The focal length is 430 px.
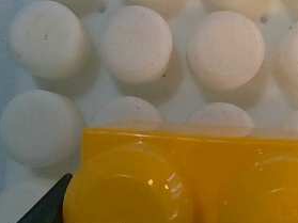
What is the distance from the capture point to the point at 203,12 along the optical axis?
15.7 centimetres

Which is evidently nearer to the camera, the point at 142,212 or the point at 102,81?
the point at 142,212

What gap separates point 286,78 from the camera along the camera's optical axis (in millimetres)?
144

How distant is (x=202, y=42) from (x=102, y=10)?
0.042 metres

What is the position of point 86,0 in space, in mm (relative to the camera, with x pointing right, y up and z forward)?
(-23, 41, 158)

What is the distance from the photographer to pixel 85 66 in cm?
15.8

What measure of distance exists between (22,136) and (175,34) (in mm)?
65

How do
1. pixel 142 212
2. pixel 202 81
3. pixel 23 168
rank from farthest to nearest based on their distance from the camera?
1. pixel 23 168
2. pixel 202 81
3. pixel 142 212

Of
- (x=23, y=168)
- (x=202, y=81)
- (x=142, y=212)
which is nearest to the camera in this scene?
(x=142, y=212)

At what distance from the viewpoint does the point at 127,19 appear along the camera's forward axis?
146mm

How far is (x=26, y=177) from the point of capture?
0.169 metres

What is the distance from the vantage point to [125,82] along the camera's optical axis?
156 millimetres

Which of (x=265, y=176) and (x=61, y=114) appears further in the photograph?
(x=61, y=114)

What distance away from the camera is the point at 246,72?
0.466ft

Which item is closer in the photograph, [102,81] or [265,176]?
[265,176]

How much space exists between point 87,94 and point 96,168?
0.076m

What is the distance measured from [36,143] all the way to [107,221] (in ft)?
0.236

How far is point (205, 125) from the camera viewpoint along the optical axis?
13.3 centimetres

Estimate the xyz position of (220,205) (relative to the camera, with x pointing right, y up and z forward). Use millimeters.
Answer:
(15, -19, 88)

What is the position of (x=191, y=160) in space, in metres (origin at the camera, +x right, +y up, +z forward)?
(0.010, -0.011, 0.095)

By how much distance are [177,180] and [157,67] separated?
0.066m

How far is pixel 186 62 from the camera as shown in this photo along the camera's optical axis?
0.513 feet
